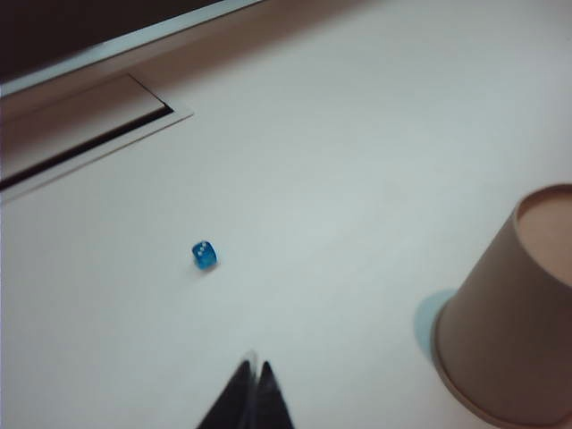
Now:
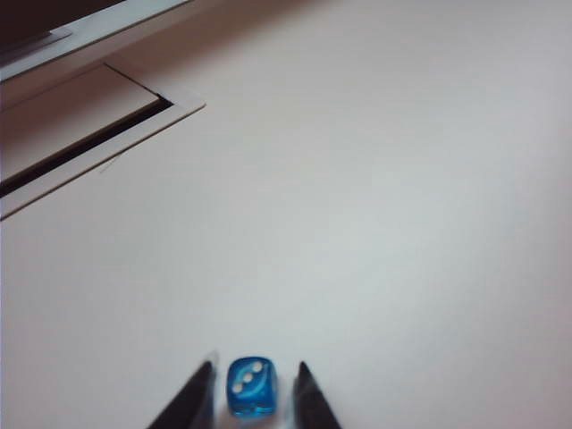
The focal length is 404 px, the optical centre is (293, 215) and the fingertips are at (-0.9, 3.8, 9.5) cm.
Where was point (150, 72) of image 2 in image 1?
[161, 84]
